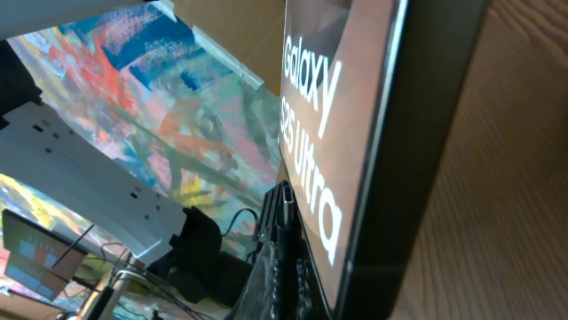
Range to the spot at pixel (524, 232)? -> 208 mm
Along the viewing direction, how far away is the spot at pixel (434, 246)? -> 258 mm
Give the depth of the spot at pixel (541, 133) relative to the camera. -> 238 mm
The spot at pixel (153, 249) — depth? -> 314 mm
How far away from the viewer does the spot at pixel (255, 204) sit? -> 1228 mm
